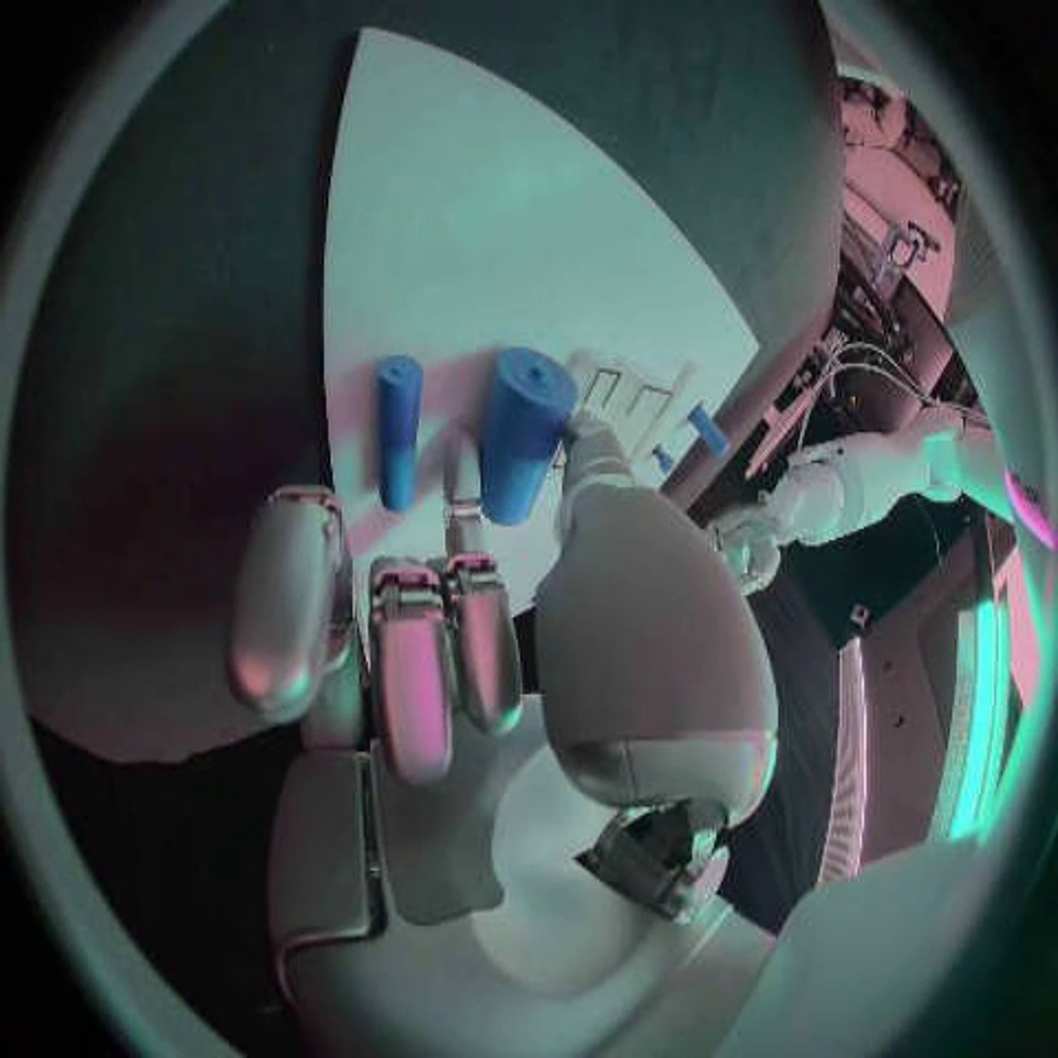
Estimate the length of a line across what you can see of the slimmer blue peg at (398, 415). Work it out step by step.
True size ≈ 4.8 cm
Opposite edges: (398, 355), (398, 512)
Apparent size = 512 − 355 = 157 px
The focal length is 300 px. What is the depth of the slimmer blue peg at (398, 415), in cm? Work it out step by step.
Distance from the camera = focal length × true size ÷ apparent size = 300 × 4.8 ÷ 157 = 9.2 cm
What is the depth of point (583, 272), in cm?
10.2
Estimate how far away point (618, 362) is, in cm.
15.2
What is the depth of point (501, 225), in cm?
7.6
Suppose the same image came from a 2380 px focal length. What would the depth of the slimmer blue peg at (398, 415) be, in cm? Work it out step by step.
Distance from the camera = focal length × true size ÷ apparent size = 2380 × 4.8 ÷ 157 = 72.8 cm
